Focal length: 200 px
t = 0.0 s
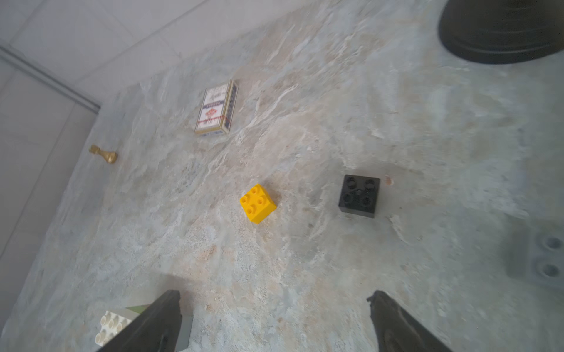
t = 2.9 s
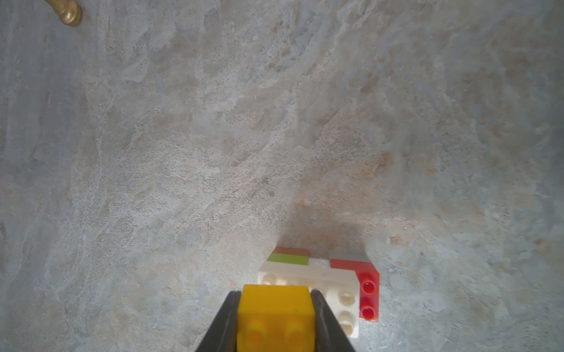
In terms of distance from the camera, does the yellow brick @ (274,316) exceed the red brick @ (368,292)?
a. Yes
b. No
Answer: b.
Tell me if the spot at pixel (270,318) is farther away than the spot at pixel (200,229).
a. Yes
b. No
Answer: b.
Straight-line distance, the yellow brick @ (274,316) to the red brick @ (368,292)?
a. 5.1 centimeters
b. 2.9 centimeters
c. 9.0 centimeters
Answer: c.
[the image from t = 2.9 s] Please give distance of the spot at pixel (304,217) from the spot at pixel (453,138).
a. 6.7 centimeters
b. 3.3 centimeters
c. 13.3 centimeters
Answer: c.
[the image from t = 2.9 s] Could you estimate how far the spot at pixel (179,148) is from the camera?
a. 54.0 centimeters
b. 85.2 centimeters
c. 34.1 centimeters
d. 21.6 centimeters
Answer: d.
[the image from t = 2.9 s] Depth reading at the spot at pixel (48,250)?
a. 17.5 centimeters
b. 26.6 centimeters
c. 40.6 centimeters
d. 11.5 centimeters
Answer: b.
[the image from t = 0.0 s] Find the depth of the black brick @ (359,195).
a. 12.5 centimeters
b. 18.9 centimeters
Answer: b.
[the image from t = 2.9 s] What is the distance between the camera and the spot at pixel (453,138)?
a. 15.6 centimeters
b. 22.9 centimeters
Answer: a.
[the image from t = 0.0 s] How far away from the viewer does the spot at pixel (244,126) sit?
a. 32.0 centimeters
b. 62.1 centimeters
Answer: a.
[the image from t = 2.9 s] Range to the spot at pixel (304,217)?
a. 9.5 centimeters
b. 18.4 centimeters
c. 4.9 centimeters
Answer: b.
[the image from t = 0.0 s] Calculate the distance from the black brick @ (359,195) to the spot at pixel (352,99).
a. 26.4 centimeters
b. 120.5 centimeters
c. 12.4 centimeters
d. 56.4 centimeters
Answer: c.
